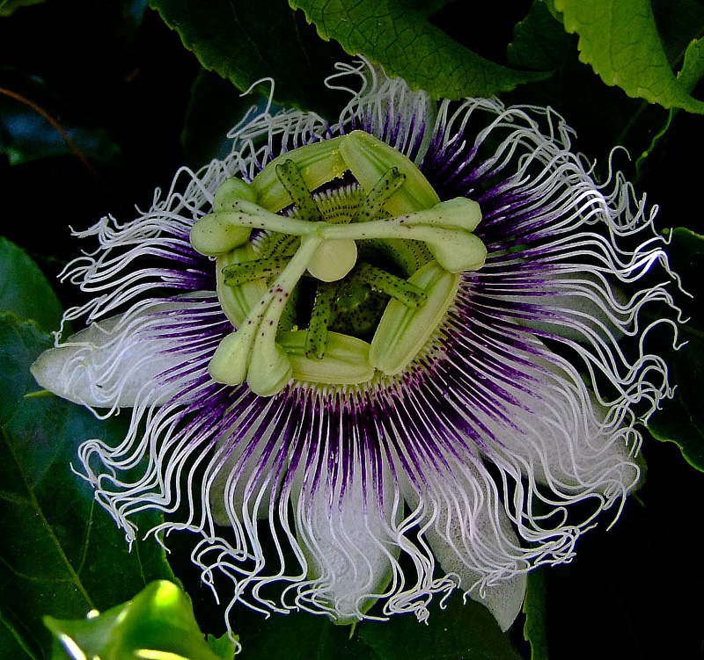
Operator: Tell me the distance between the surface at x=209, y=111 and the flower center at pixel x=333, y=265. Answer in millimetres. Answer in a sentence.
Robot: The distance is about 38 mm.
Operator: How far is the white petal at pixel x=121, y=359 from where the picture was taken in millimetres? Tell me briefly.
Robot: About 151 mm.
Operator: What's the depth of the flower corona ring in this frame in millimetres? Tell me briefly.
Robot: 140 mm from the camera.
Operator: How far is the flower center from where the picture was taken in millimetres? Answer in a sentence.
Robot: It's about 137 mm away.
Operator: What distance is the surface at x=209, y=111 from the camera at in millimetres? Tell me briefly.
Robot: Approximately 166 mm.
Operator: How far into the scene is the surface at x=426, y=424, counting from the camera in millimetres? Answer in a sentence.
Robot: Its depth is about 148 mm.
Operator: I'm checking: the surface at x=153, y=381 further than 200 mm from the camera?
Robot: No
